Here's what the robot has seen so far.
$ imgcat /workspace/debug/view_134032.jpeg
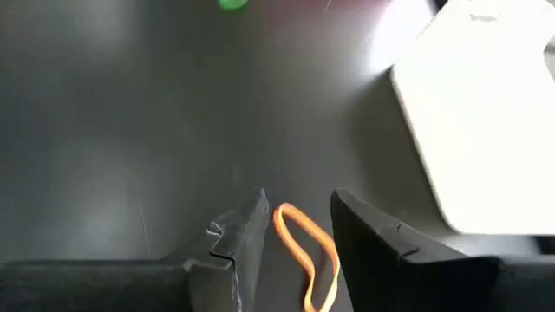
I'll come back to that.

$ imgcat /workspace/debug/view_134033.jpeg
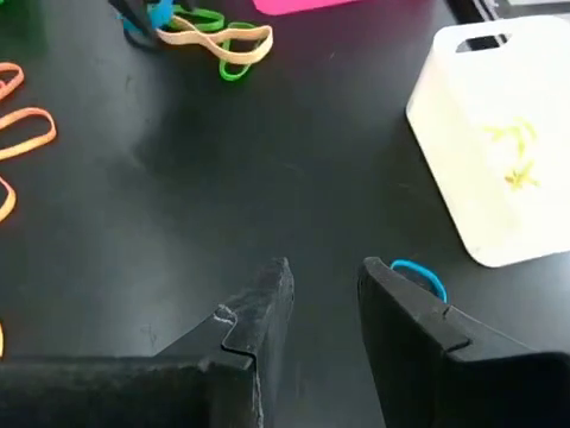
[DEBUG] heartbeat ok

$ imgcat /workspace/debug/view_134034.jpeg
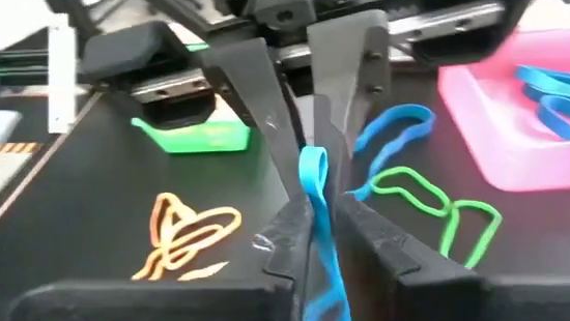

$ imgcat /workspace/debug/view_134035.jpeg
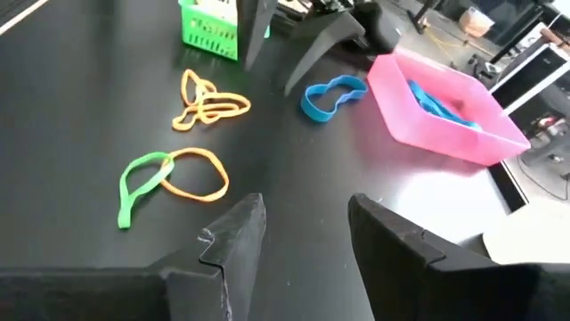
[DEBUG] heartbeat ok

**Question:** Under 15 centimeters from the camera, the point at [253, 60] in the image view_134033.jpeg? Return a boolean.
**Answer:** False

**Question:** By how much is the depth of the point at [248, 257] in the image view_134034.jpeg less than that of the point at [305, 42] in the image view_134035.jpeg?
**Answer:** 16.3 centimeters

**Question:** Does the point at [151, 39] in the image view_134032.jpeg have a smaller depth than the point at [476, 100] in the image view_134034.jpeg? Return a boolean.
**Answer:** True

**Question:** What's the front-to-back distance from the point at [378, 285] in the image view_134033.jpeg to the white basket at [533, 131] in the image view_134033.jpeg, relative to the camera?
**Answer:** 27.7 centimeters

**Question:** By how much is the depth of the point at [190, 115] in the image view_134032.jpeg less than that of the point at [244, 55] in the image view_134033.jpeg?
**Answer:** 15.9 centimeters

